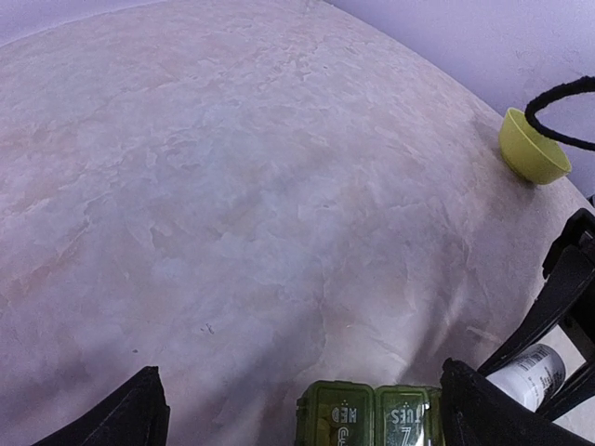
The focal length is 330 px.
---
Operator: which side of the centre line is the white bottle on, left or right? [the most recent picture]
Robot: right
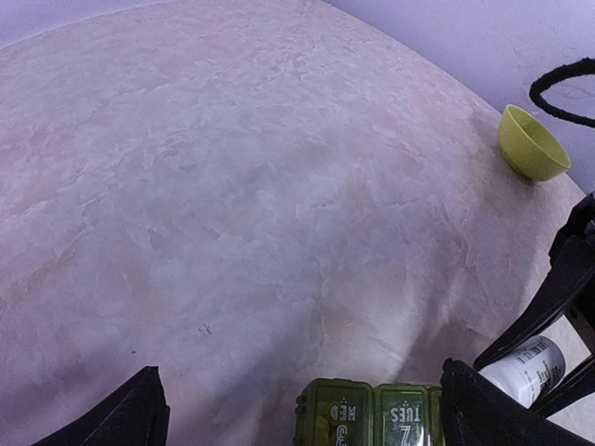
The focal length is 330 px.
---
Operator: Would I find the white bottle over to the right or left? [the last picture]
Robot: right
